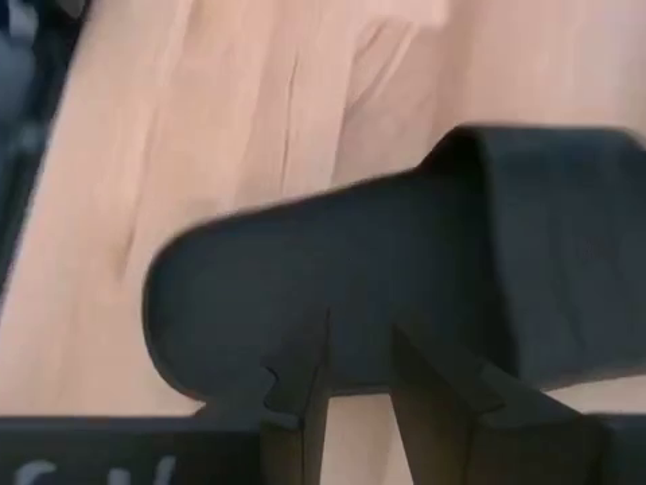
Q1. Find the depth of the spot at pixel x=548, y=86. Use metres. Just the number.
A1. 0.228

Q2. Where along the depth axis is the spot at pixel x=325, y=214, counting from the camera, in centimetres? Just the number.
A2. 18.8

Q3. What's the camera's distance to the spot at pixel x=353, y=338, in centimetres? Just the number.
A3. 17.0

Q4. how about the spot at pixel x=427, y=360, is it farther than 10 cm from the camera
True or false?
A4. False.

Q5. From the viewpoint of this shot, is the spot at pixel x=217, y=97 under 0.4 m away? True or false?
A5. True.

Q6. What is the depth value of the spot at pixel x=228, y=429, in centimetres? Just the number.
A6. 3.4

